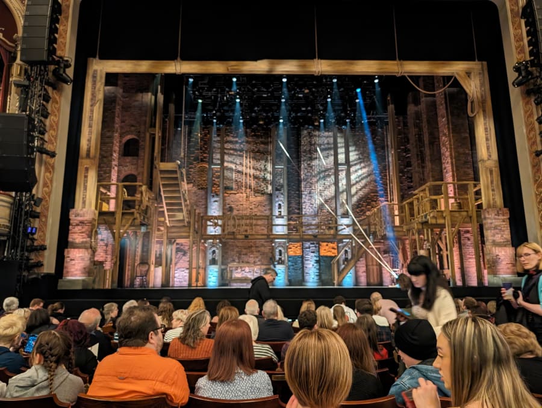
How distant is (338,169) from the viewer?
18.3 metres

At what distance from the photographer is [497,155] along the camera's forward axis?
9.45 metres

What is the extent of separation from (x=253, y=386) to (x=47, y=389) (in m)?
1.07

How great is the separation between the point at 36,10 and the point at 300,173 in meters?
12.5

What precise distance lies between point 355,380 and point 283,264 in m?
15.0

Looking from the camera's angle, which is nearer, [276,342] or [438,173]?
[276,342]

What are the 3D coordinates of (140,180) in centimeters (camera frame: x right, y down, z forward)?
(-524, -95, 1588)

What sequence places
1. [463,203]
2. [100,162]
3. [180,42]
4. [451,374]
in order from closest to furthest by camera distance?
1. [451,374]
2. [180,42]
3. [463,203]
4. [100,162]

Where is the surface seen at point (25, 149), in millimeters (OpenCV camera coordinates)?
(-3738, -830, 6047)

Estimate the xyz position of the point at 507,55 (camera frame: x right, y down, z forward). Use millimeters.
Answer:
(5206, -3269, 8742)

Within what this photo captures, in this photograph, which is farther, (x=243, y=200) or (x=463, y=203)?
(x=243, y=200)

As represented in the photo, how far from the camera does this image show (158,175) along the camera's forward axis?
41.6ft

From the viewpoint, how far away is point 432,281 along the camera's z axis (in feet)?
8.87

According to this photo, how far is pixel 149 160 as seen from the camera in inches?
639

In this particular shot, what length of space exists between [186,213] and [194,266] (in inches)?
118

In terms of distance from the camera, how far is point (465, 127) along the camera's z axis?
46.1 ft

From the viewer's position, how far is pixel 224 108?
17766 mm

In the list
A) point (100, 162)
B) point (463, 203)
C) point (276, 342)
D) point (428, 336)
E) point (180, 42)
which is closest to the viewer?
point (428, 336)

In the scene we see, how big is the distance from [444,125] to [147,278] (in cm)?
1209

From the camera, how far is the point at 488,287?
8133 millimetres

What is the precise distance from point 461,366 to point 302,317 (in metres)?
2.70

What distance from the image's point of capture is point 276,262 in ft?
55.4
